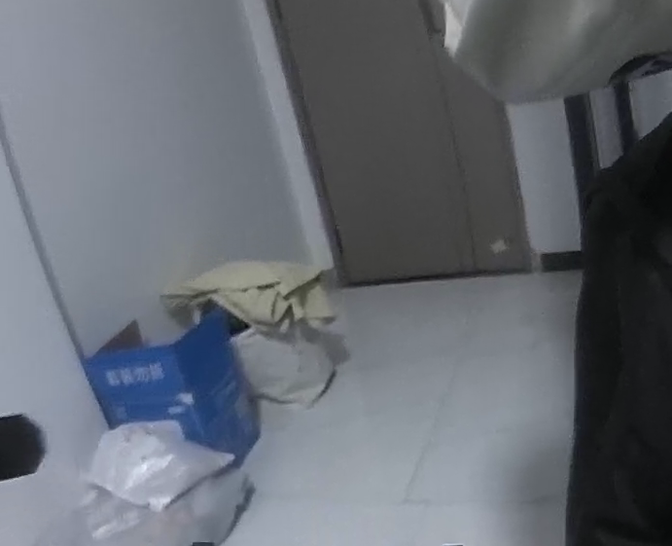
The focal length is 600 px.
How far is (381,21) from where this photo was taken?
6.742ft

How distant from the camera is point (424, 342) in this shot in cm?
174.5

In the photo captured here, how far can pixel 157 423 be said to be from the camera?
122.9cm

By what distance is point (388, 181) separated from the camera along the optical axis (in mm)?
2241

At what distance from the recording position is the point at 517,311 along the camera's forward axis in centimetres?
180.1

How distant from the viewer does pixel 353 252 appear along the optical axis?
2.386 metres

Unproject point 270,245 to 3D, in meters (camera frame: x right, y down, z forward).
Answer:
(-0.225, -0.098, 2.095)

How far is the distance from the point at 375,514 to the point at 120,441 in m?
0.559

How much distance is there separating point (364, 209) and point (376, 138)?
284 millimetres

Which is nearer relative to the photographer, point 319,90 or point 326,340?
point 326,340

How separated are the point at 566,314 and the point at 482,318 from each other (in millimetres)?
261

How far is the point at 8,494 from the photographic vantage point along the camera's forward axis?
0.998 m

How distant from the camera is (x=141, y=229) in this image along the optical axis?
1.515 metres

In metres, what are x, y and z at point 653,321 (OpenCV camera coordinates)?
(0.159, 0.018, 0.272)

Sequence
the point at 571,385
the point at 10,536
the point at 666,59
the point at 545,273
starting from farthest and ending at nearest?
the point at 545,273
the point at 571,385
the point at 10,536
the point at 666,59

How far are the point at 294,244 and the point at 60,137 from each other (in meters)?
1.101

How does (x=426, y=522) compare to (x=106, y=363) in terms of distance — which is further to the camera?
(x=106, y=363)

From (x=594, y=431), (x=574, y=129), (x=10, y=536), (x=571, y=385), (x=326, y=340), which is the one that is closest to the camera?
(x=594, y=431)

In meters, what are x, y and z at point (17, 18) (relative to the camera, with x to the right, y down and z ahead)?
(-0.731, -0.647, 1.190)

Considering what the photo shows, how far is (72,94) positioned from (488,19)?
1348 millimetres

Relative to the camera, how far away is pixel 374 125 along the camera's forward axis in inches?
86.27

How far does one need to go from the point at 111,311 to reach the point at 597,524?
1274mm

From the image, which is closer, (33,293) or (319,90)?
(33,293)
